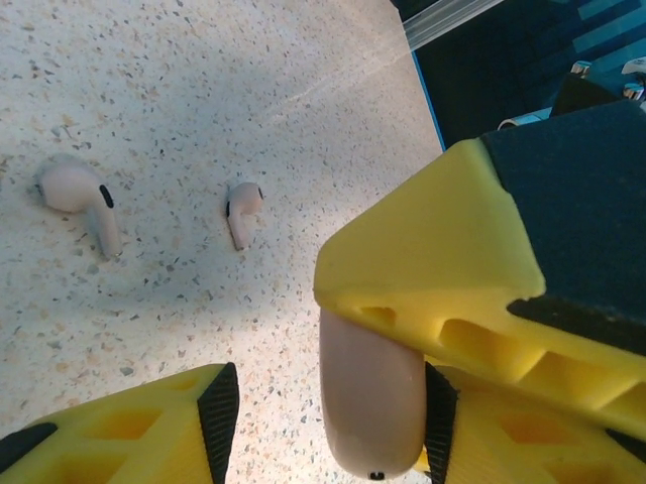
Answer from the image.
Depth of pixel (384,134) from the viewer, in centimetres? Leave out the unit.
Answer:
40.9
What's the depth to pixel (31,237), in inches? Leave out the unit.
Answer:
4.6
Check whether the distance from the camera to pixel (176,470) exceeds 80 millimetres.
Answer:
No.
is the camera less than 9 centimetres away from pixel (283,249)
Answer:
No.
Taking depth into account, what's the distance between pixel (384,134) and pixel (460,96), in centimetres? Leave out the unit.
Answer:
34.8
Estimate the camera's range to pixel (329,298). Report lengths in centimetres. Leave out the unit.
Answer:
6.9
